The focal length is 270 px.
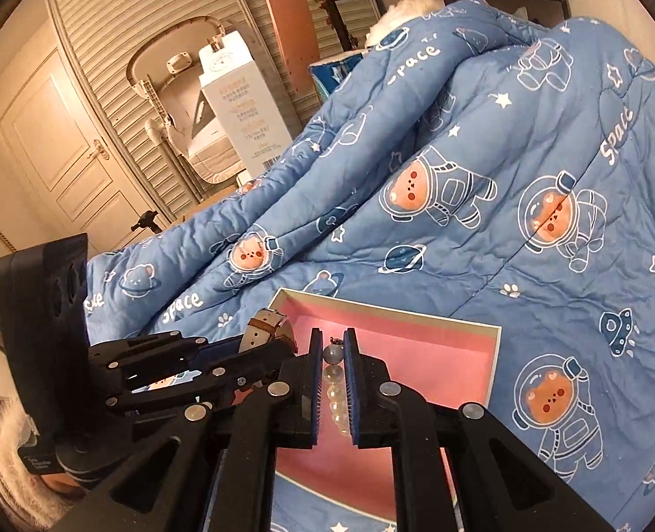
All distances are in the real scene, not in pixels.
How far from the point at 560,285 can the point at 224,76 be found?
584 mm

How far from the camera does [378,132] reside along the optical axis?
248mm

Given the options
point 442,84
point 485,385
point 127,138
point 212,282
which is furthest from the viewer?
point 127,138

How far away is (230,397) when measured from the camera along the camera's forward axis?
4.51 inches

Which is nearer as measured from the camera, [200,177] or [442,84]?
[442,84]

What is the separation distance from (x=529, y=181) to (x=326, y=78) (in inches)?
14.70

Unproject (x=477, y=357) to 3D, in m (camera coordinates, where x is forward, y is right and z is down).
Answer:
(0.197, 0.128, 0.079)

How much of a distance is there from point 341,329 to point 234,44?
521mm

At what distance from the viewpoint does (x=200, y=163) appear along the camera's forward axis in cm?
101.0

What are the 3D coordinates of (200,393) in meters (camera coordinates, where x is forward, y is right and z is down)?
(0.108, -0.060, 0.060)

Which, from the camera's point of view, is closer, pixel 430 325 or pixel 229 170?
pixel 430 325

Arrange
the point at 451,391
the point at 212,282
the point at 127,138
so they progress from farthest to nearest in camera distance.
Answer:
the point at 127,138
the point at 212,282
the point at 451,391

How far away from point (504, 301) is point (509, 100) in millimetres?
182

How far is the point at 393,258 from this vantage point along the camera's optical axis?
29.8 cm

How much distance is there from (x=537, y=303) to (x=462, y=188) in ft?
0.435

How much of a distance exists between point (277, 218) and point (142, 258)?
19.3 cm

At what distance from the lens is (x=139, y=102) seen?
88.3 cm

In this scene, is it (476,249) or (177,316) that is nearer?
(476,249)

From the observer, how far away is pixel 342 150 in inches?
10.33

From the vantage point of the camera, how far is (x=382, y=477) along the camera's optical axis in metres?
0.160

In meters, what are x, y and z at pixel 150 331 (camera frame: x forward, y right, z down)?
(0.312, -0.247, 0.091)

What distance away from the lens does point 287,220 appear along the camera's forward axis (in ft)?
0.978

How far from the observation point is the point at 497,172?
0.194m
